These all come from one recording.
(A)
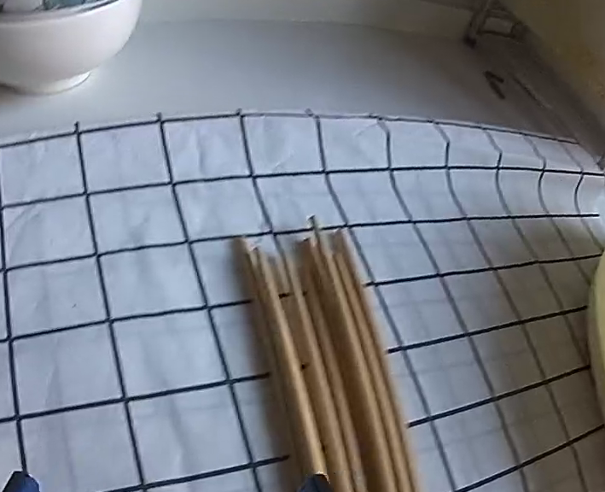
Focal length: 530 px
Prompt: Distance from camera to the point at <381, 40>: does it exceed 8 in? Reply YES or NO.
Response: YES.

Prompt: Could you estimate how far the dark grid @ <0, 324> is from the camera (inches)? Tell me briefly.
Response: Depth: 8.2 in.

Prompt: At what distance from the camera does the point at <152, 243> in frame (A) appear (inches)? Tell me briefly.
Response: About 10.1 in from the camera.

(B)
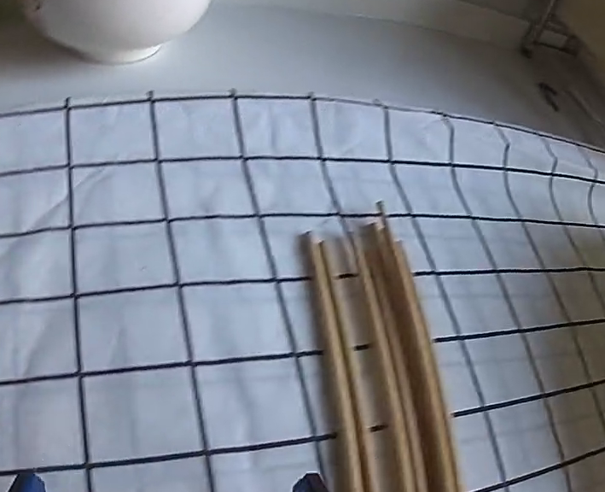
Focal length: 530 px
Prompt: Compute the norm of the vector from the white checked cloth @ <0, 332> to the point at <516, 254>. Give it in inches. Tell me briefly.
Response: Close to 11.7 in.

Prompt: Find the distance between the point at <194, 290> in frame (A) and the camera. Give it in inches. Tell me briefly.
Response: I'd say 9.7 in.

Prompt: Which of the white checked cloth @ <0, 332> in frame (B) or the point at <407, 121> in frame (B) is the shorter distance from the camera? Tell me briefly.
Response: Looks like the white checked cloth @ <0, 332> in frame (B).

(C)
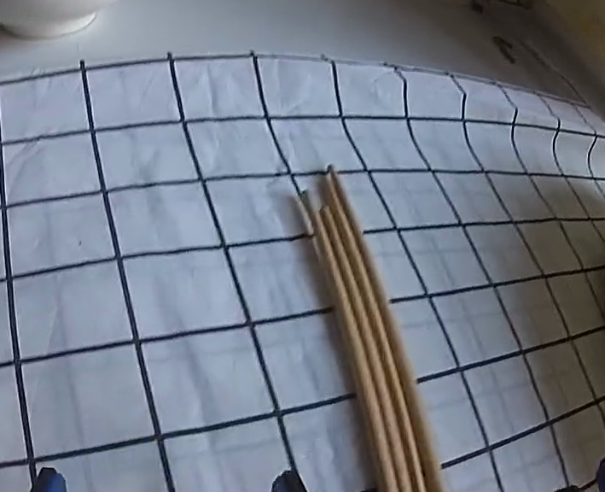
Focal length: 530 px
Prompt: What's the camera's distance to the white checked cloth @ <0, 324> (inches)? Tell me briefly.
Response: The camera is 7.0 in from the white checked cloth @ <0, 324>.

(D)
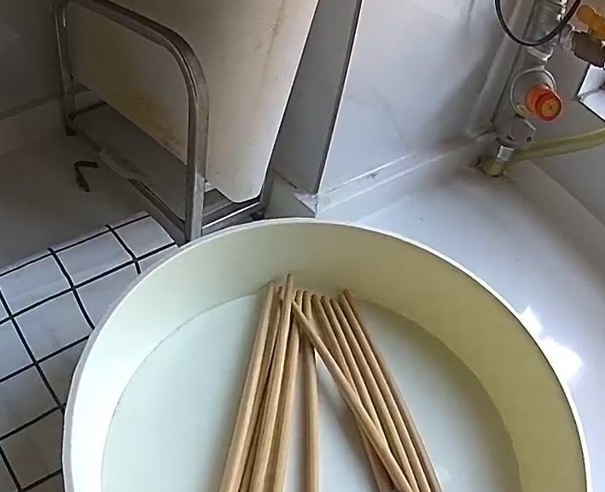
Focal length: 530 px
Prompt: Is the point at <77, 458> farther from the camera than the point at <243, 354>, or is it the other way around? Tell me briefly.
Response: The more distant is the point at <243, 354>.

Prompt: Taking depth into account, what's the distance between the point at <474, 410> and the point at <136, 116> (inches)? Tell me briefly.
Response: Just about 13.0 in.

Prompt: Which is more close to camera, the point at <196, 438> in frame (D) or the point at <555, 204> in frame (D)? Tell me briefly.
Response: It looks like the point at <196, 438> in frame (D) is nearer.

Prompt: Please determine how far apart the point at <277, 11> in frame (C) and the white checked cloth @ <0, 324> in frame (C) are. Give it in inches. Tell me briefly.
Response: That's roughly 12.4 in.

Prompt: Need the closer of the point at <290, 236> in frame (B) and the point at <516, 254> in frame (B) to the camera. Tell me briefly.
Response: The point at <290, 236> in frame (B) is nearer.

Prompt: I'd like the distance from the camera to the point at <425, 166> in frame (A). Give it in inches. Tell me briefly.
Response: About 13.7 in.

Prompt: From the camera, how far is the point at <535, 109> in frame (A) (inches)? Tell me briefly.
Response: Its depth is about 19.1 in.

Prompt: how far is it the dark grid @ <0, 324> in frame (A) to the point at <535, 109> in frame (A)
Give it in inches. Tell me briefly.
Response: That's roughly 19.7 in.

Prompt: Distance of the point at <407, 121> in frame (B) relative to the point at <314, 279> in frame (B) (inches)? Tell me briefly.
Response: Around 5.3 in, point to point.

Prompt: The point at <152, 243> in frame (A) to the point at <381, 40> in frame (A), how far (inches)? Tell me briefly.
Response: ~13.4 in

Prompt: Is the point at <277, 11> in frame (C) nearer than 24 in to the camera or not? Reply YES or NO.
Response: YES.

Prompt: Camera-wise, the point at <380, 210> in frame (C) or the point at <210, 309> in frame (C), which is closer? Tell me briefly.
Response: The point at <210, 309> in frame (C), I think.

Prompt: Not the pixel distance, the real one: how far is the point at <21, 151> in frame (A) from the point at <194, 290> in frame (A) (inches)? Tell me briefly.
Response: My estimate is 4.9 in.

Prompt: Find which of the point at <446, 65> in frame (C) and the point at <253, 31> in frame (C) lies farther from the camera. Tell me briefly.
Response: The point at <446, 65> in frame (C).

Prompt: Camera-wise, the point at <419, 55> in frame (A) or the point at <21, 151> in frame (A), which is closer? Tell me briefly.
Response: Should be the point at <21, 151> in frame (A).

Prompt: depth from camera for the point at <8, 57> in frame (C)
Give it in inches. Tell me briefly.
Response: Estimated at 10.9 in.

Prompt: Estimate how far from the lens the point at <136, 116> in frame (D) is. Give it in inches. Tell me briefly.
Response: Depth: 15.6 in.

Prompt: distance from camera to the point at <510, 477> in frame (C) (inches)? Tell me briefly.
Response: 8.3 in, roughly.

